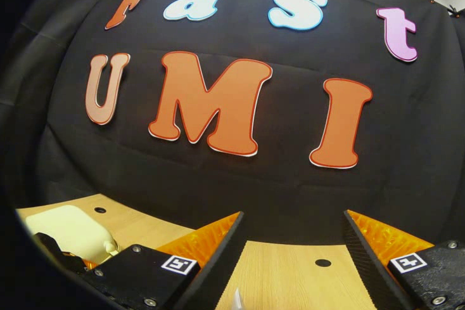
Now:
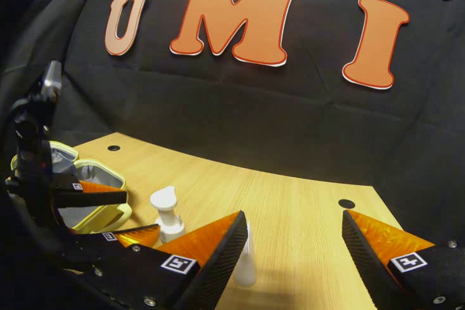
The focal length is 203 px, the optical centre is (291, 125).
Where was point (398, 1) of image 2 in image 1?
[361, 77]
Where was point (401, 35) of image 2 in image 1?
[364, 114]
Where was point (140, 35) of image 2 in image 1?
[120, 109]
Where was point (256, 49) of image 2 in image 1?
[229, 140]
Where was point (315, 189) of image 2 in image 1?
[292, 251]
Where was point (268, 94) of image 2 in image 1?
[243, 178]
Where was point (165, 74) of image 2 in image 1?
[145, 152]
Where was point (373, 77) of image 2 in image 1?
[338, 160]
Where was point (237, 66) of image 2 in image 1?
[212, 154]
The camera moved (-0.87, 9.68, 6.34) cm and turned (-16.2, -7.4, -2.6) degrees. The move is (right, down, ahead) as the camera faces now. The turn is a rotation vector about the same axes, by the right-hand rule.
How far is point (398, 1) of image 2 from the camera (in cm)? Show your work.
Match in image 1: (361, 77)
Lens distortion: too large to triangulate
Depth by eye: about 40.7 cm
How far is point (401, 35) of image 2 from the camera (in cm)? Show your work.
Match in image 1: (364, 114)
Lens distortion: too large to triangulate
Depth by eye: about 44.2 cm
